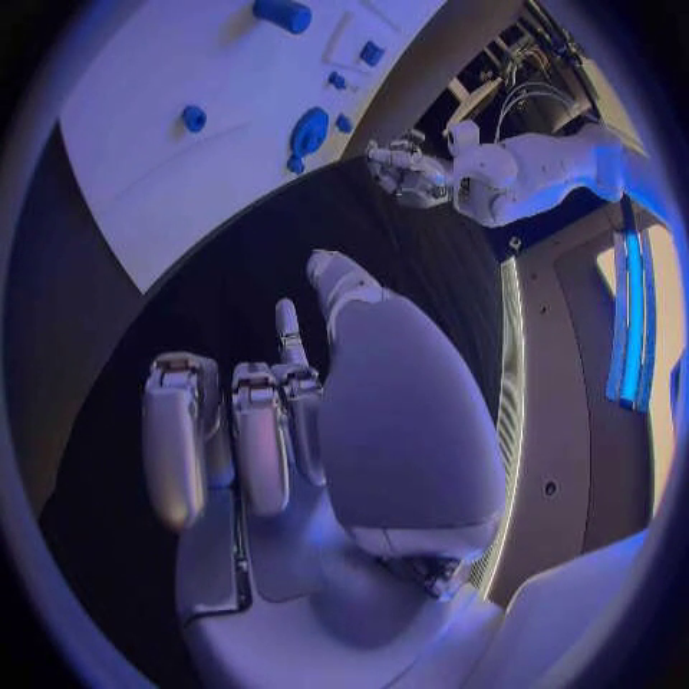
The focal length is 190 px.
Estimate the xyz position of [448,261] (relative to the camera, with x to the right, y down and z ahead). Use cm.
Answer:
(69.4, -41.9, 107.1)

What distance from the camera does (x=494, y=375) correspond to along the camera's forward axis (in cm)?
116.2

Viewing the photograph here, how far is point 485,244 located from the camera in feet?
5.10

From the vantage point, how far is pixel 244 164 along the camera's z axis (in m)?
0.16

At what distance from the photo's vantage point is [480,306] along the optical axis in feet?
3.91

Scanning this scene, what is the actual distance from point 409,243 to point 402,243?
0.206 feet

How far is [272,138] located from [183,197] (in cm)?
10.9

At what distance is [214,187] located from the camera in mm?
147

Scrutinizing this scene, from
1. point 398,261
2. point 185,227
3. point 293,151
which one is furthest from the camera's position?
point 398,261

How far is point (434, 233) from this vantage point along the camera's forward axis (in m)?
1.06

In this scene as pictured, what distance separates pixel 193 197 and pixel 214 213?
46mm

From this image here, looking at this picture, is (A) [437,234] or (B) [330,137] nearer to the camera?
(B) [330,137]

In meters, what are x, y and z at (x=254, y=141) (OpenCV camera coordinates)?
(-0.087, -0.167, 0.144)

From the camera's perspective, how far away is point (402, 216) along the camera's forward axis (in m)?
0.93

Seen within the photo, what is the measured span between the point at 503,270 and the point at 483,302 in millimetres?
964

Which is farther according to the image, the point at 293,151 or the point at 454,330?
the point at 454,330

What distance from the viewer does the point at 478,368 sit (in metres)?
1.05

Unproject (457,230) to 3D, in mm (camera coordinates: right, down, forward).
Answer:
(926, -718, 1251)

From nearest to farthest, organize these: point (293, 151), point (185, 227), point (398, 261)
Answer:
1. point (185, 227)
2. point (293, 151)
3. point (398, 261)

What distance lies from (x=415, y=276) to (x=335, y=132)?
0.74 metres

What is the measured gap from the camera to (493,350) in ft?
3.94

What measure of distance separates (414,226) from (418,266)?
0.733 ft

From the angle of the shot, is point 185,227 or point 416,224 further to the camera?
point 416,224
